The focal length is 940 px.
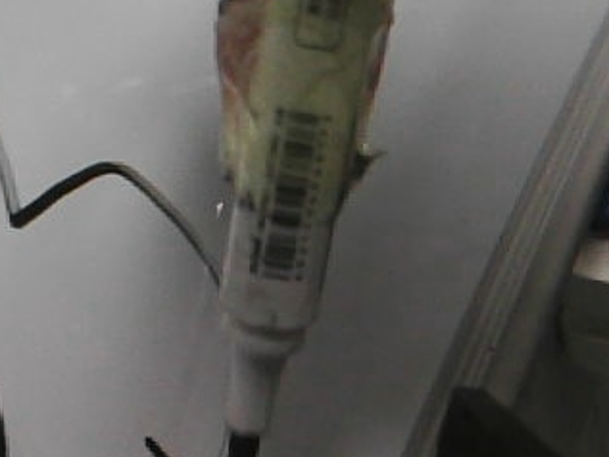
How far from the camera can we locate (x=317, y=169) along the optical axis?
5.23 inches

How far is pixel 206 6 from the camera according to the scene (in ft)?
0.751

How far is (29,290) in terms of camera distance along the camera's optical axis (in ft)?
0.582

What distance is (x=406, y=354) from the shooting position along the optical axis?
0.223 metres

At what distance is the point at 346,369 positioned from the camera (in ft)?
0.690

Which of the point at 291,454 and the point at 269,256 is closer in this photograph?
the point at 269,256

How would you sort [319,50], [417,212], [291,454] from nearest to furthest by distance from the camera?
[319,50], [291,454], [417,212]

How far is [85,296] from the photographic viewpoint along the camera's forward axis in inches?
7.18

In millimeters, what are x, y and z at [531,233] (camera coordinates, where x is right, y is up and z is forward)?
(61, -1, 264)

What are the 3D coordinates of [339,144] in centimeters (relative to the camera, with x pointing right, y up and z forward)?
(0.5, 1.2, 13.2)

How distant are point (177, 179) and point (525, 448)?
0.118 meters

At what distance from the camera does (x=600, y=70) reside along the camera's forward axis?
0.308 m

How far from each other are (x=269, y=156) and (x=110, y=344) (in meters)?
0.067

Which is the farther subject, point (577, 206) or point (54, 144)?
point (577, 206)

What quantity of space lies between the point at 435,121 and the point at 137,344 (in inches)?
4.64

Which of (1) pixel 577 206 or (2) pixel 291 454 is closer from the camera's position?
(2) pixel 291 454

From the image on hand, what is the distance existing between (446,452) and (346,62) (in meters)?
0.051

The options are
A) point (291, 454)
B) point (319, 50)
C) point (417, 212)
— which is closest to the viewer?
point (319, 50)

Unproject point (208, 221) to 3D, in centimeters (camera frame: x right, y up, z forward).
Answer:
(-2.1, 0.1, 20.2)

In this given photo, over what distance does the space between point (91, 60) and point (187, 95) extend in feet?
0.076

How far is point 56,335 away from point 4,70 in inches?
2.34

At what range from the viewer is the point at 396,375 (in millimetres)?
218

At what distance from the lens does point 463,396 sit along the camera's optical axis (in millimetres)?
114
